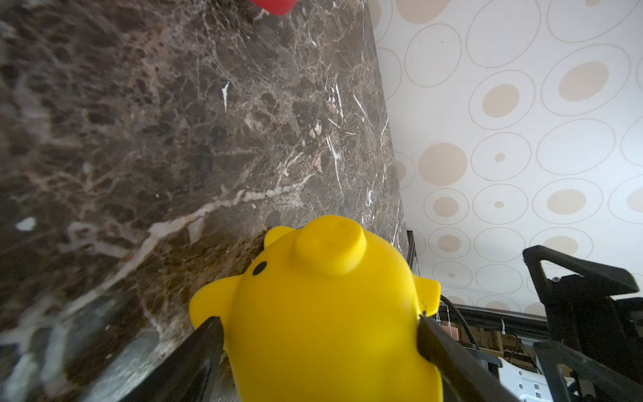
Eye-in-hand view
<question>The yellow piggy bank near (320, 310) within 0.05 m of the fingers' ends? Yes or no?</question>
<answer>yes</answer>
